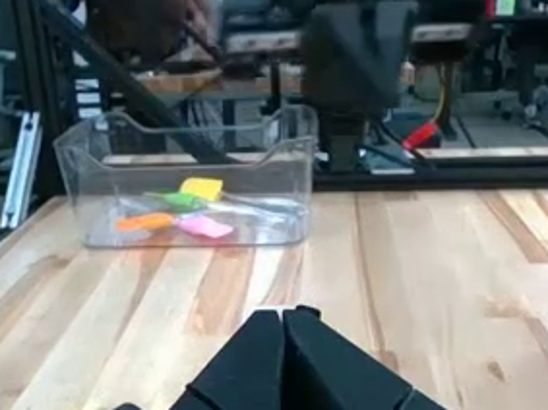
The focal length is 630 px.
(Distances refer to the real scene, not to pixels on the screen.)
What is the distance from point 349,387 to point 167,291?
47.1 centimetres

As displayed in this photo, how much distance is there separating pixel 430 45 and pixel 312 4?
0.095 meters

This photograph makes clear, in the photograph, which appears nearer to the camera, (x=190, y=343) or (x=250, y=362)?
(x=250, y=362)

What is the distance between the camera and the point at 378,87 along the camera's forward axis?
0.395 metres

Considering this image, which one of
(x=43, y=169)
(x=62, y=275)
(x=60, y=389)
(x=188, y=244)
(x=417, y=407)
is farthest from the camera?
(x=43, y=169)

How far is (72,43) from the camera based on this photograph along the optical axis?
2.417 ft

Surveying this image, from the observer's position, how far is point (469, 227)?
0.645 metres

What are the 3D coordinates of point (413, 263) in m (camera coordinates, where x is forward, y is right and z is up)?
(0.571, 0.124, -0.053)

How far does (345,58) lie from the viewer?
0.413 metres

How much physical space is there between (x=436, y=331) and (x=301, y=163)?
204 mm

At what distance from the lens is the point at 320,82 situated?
43.5 cm

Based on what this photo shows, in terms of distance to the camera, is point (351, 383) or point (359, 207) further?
point (359, 207)

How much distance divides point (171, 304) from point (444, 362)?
0.215 metres

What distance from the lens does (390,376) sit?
7.8 cm

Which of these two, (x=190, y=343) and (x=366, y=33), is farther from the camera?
(x=190, y=343)

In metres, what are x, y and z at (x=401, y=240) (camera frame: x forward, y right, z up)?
(0.619, 0.123, -0.035)

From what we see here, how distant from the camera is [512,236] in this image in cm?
62.0

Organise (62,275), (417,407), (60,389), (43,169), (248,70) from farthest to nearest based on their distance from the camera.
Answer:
(43,169) > (62,275) > (248,70) > (60,389) > (417,407)

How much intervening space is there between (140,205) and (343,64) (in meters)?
0.271

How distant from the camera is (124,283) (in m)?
0.546

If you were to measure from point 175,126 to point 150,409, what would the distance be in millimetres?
438

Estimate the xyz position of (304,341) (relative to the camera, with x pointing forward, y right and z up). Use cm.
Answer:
(9.1, 0.4, -2.0)

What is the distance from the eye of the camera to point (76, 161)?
0.590 meters
